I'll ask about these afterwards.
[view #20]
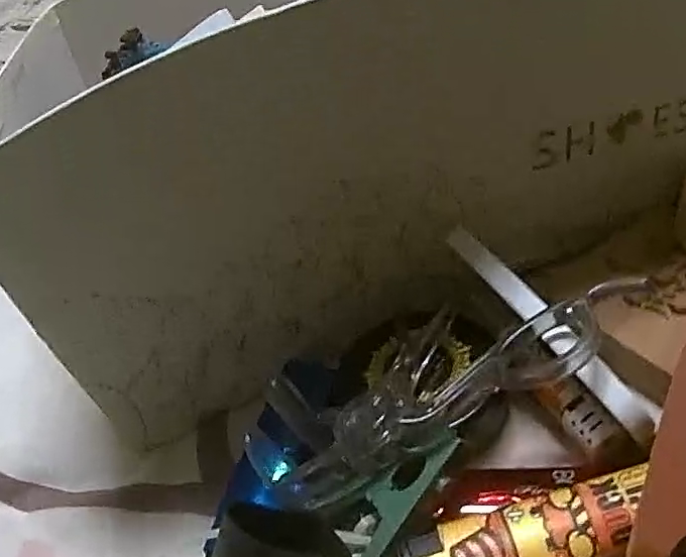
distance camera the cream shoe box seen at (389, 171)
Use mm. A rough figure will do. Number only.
168

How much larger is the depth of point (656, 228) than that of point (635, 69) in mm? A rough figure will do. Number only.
29

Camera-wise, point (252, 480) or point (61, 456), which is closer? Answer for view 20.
point (252, 480)

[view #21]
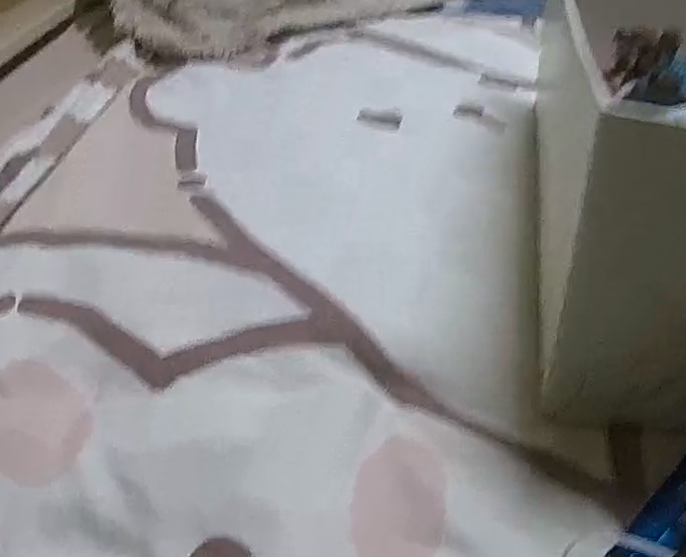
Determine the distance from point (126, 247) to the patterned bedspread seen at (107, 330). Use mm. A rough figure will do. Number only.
48

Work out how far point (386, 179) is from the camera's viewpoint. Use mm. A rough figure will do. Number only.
302

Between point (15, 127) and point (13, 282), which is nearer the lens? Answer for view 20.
point (13, 282)

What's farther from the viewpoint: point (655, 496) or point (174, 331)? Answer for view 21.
point (174, 331)

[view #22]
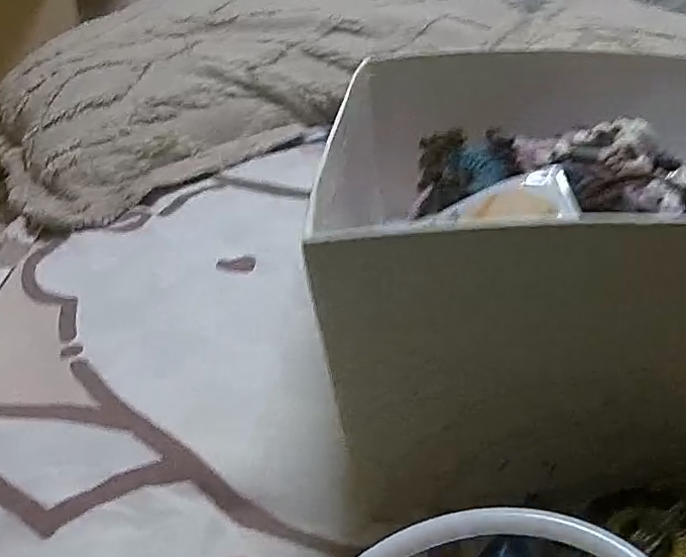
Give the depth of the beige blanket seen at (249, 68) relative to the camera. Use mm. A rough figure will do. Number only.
580

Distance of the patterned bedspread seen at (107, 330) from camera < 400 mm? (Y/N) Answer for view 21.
Y

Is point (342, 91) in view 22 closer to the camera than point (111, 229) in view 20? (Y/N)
N

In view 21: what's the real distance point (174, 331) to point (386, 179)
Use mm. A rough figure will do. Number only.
132

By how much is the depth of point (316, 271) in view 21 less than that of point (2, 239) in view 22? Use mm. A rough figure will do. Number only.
183

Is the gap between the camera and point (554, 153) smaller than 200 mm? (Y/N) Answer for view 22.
N

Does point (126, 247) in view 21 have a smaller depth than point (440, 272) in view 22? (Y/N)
N

